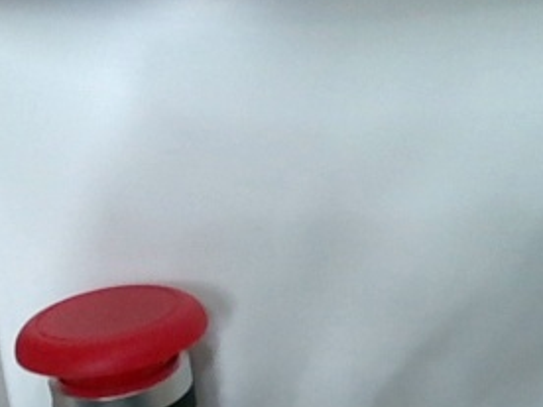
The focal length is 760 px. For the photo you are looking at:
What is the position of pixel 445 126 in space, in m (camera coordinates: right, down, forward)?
(0.035, -0.015, 0.161)

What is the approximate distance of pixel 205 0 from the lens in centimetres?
16.2

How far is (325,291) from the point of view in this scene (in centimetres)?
17.1

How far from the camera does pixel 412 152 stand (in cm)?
16.3

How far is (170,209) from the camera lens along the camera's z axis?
0.562ft

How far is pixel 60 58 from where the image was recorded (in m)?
0.167

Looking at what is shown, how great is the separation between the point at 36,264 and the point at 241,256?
4.8cm

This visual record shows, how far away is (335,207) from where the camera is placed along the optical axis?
16.7cm

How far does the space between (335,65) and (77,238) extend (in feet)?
0.227

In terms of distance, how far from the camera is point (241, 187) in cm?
16.9

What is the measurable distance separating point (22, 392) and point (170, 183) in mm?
64

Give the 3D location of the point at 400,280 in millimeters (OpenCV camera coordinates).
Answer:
(28, 17, 168)

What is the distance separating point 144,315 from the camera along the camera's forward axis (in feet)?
0.517

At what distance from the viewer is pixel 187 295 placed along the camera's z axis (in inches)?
6.53

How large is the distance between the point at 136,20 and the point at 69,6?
0.048 ft

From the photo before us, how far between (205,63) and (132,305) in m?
0.054

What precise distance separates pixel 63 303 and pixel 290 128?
0.063m

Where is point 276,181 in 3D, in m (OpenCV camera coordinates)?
(0.001, -0.004, 0.168)
